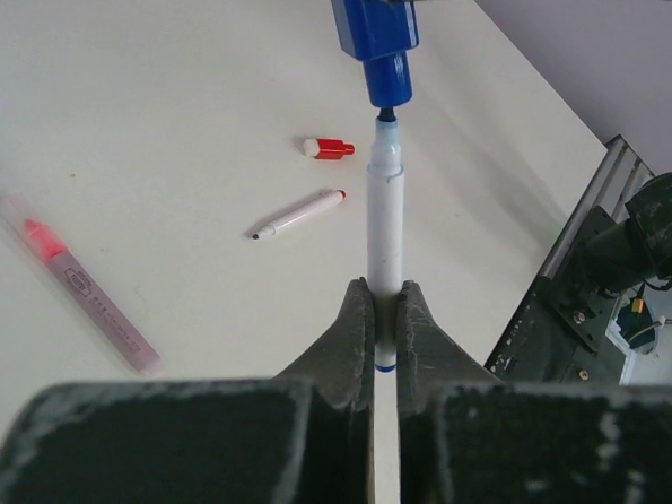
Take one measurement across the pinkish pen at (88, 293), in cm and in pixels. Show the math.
Physical size ≈ 12.2 cm
Opposite edges: (4, 196), (152, 368)
Size in pixels = √((152 − 4)² + (368 − 196)²) = 227 px
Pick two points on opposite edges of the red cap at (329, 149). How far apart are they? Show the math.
Physical size ≈ 4.2 cm
Opposite edges: (302, 147), (353, 151)
Size in pixels = √((353 − 302)² + (151 − 147)²) = 51 px
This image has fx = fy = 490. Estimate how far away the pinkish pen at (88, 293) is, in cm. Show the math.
Depth = focal length × physical size ÷ size in pixels = 490 × 12.2 ÷ 227 = 26.3 cm
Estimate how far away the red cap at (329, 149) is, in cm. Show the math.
Depth = focal length × physical size ÷ size in pixels = 490 × 4.2 ÷ 51 = 40.4 cm
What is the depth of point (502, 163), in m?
0.534
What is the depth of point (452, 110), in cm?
52.8
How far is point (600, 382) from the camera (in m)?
0.440
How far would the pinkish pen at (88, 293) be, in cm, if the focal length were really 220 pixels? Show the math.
Depth = focal length × physical size ÷ size in pixels = 220 × 12.2 ÷ 227 = 11.8 cm
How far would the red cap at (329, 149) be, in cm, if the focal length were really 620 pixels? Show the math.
Depth = focal length × physical size ÷ size in pixels = 620 × 4.2 ÷ 51 = 51.1 cm
